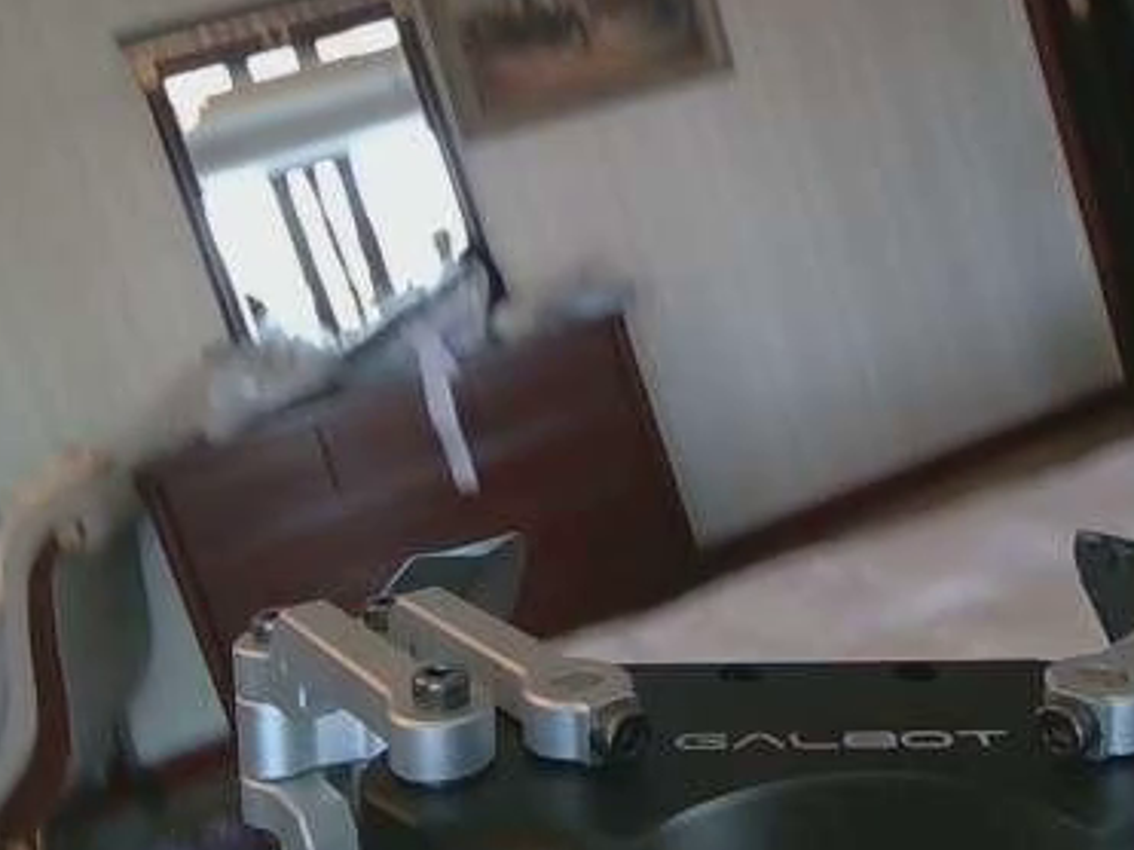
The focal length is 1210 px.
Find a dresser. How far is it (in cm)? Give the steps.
Pixel: (414, 484)
Opposite edges: (180, 591), (664, 447)
Apparent span = sqrt((664 - 180)**2 + (591 - 447)**2) = 505 px
Real span ~ 116.0 cm
Distance = focal length * real span / apparent span = 1210 * 116.0 / 505 = 277.9 cm
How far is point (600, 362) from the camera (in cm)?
298.4
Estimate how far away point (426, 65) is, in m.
3.305
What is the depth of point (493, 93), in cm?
336.7
